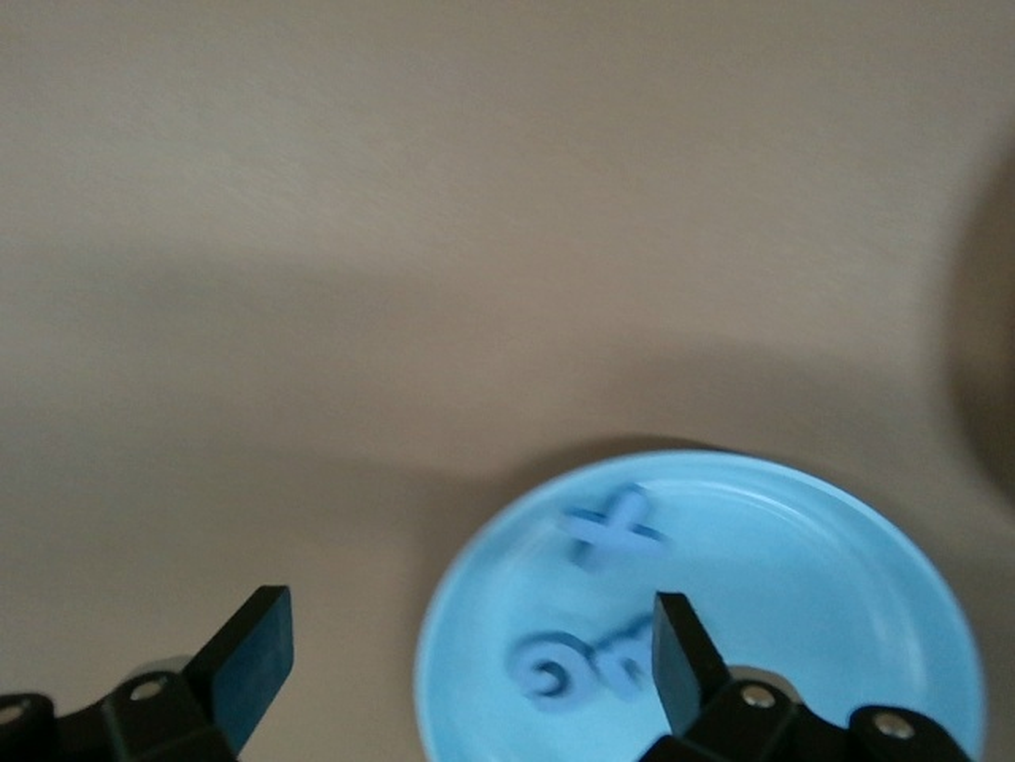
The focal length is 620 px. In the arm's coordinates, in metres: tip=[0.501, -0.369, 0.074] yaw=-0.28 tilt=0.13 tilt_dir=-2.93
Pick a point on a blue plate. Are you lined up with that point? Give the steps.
Blue plate: pixel (809, 591)
Going straight down, the gripper lands at: (501, 537)
Gap right in the picture ~ 0.113 m
Gap up in the picture ~ -0.025 m
Picture right, in the arm's axes = (cos(yaw), sin(yaw)) = (cos(-0.28), sin(-0.28)) = (0.961, -0.276)
Picture up, in the arm's axes = (-sin(yaw), cos(yaw)) = (0.276, 0.961)
Move = gap right * picture right + gap up * picture up = 0.113 * (0.961, -0.276) + (-0.025) * (0.276, 0.961) = (0.102, -0.055) m
New position = tip + move = (0.501, -0.369) + (0.102, -0.055) = (0.603, -0.424) m
Distance to move = sqrt(0.102**2 + (-0.055)**2) = 0.116 m
Lined up (within 0.02 m)? 0.116 >= 0.02, so no
